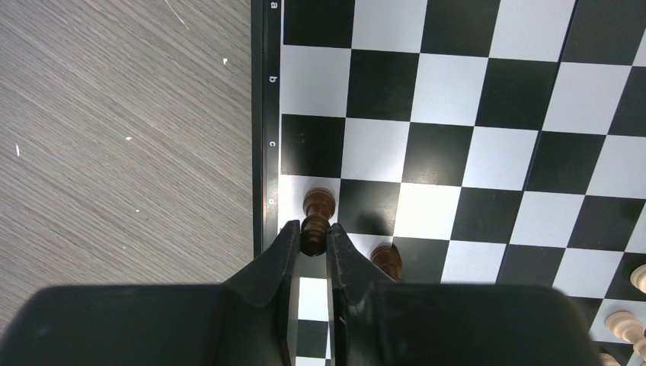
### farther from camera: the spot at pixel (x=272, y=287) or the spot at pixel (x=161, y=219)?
The spot at pixel (x=161, y=219)

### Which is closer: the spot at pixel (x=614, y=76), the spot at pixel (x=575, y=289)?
The spot at pixel (x=614, y=76)

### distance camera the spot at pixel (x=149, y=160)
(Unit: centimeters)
19.2 cm

